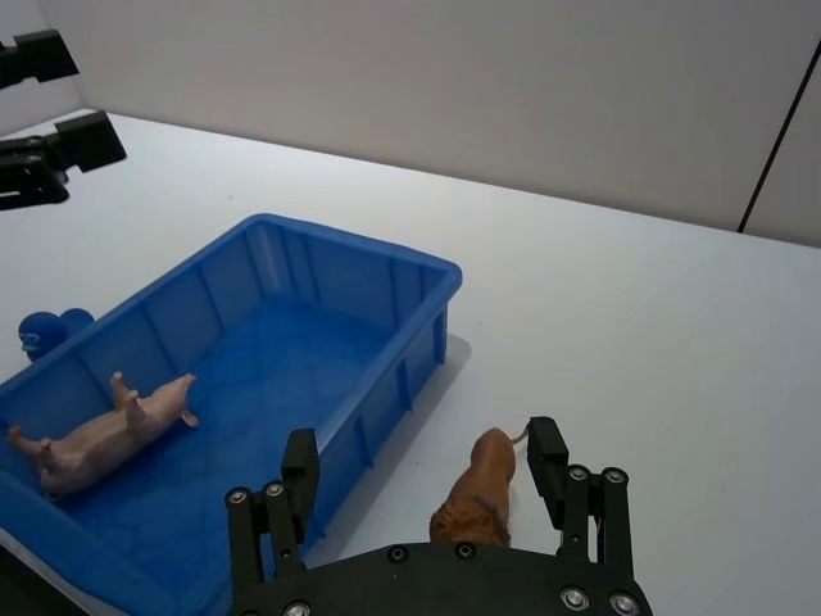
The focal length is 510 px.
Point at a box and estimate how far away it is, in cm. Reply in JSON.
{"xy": [348, 245], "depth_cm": 35.4}
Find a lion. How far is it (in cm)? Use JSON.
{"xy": [481, 493], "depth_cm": 22.7}
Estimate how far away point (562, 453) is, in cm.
15.9
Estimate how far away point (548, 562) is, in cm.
10.7
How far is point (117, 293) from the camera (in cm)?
44.0
